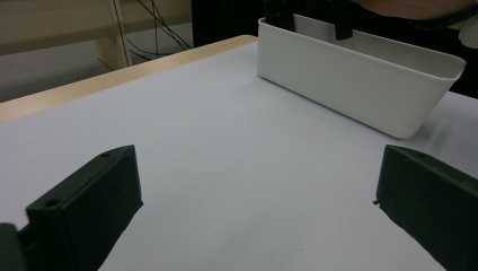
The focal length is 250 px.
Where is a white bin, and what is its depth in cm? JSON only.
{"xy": [377, 78], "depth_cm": 30.8}
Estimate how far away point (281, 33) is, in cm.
36.8
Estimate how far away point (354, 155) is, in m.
0.306
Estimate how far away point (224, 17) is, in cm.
135.9
